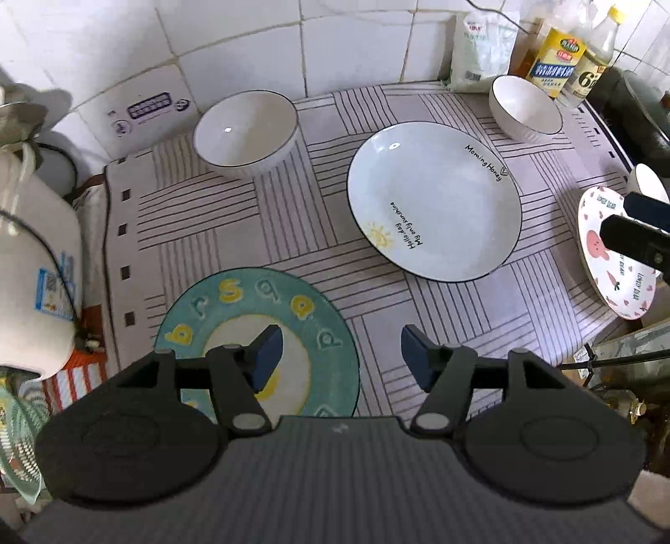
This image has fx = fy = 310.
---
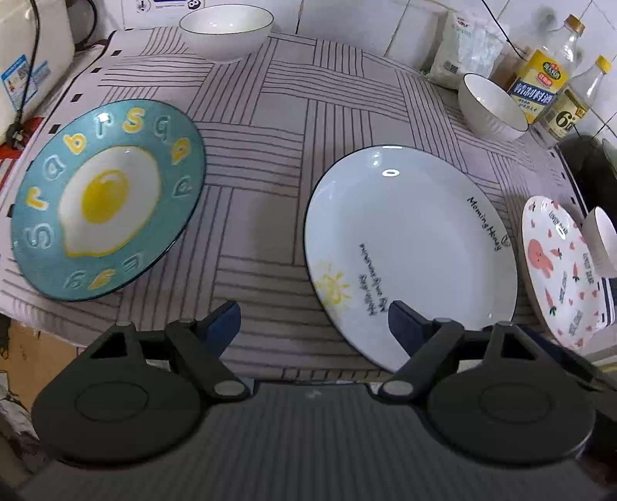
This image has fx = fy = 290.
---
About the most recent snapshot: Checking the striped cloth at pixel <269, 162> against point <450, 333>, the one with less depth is point <450, 333>.
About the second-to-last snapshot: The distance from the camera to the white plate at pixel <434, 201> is 31.9 centimetres.
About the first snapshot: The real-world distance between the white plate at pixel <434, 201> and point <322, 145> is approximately 14.6 centimetres.
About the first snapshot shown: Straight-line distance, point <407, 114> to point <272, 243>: 24.3 centimetres.
